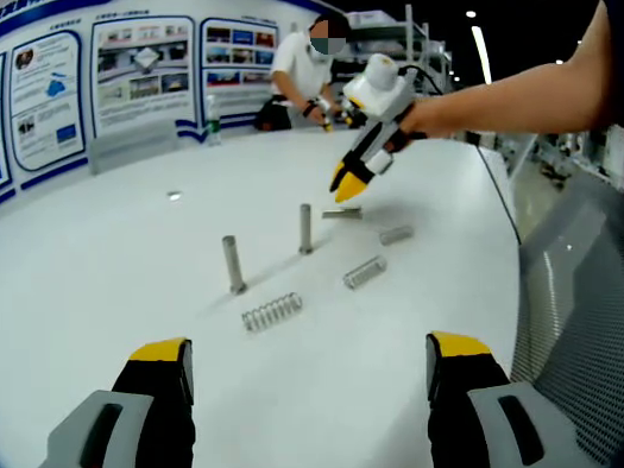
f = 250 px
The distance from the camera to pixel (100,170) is seventy-three centimetres.
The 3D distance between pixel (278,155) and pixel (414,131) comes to fifty-five centimetres.
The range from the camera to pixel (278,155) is seventy-seven centimetres.
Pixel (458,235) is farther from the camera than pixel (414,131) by four centimetres.
